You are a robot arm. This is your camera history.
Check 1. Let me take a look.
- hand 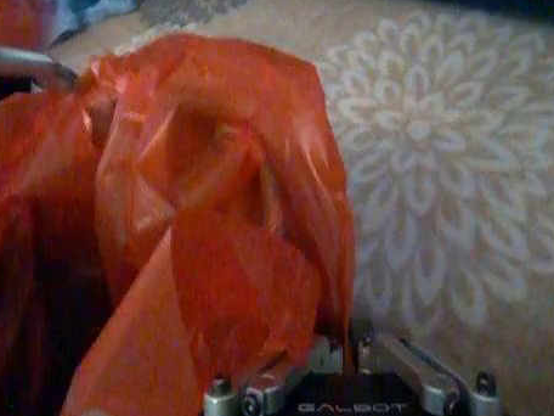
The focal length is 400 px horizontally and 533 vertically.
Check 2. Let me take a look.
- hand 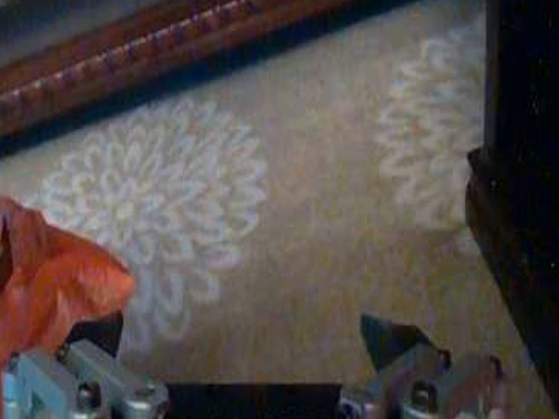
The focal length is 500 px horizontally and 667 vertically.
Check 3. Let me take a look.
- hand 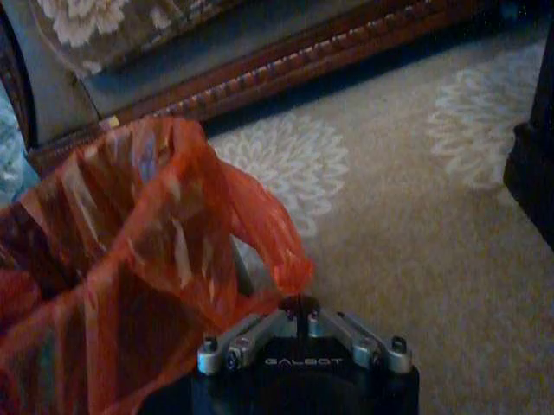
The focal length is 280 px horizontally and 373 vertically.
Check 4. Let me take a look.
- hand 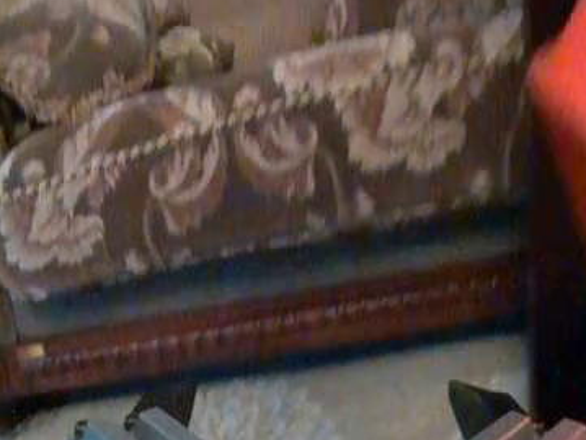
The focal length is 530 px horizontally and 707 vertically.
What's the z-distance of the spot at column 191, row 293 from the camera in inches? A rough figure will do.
about 40 in
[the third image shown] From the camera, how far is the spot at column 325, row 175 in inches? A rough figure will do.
about 23 in
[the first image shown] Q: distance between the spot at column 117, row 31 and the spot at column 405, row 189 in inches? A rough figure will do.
about 30 in
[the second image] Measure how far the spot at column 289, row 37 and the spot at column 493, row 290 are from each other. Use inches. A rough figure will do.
about 21 in
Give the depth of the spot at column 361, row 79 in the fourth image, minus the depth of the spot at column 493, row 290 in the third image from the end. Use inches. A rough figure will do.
12 in
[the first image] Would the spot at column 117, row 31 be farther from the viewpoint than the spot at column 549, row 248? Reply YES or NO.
YES
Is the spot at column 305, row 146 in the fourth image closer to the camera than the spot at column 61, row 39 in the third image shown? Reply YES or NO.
NO
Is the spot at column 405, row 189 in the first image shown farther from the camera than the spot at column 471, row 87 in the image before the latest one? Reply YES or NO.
NO
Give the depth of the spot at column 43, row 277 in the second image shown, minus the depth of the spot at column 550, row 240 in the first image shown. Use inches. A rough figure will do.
-4 in
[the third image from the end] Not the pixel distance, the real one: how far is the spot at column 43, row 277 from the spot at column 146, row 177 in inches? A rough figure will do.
about 20 in
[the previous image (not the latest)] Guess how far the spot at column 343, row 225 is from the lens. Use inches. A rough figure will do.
about 19 in
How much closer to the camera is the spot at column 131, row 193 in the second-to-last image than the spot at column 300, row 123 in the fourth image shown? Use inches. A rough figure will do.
21 in
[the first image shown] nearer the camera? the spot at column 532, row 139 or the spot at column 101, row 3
the spot at column 532, row 139
